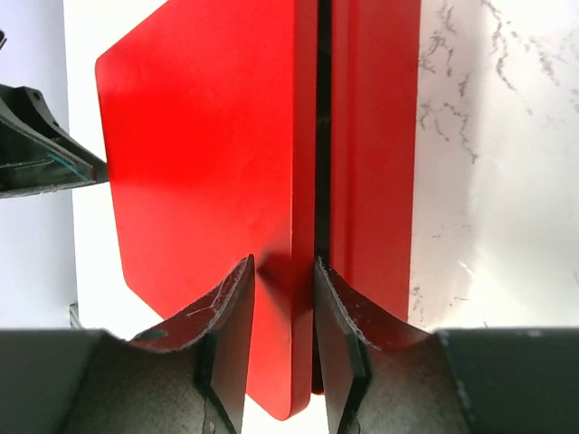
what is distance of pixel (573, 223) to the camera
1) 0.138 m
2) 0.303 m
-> 1)
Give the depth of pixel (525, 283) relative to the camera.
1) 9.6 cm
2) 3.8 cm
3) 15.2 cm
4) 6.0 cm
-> 3)
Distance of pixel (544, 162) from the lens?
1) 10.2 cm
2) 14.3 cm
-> 2)
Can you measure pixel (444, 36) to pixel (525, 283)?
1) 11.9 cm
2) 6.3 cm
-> 1)
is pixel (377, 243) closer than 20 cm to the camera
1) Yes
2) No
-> 1)
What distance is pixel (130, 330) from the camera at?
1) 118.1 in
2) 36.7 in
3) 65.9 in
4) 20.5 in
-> 4)
